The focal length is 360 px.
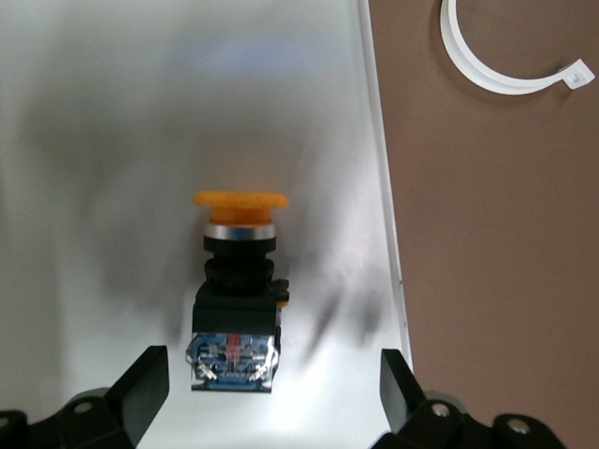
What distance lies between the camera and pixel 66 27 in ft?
0.534

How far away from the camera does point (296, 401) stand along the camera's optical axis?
174mm

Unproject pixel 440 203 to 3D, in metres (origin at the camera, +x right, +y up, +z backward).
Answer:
(0.146, 0.024, -0.380)

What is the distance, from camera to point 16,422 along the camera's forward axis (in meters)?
0.101

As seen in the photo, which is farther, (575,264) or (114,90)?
(575,264)

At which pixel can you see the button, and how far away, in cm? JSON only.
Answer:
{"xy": [236, 291], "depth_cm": 14.7}

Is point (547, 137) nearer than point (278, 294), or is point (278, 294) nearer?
point (278, 294)

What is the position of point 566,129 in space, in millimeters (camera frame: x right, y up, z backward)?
(280, 102, -379)

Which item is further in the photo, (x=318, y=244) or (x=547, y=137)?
(x=547, y=137)

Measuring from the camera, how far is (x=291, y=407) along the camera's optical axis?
174 mm

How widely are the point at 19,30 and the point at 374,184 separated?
6.90 inches

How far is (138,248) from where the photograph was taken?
0.552 ft

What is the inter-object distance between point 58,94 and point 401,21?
0.332 metres

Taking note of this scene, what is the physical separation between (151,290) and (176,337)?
25 mm

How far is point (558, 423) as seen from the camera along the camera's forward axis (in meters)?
0.395

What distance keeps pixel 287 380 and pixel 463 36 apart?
0.378 meters

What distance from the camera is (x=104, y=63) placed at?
0.539ft

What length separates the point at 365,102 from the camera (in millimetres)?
167
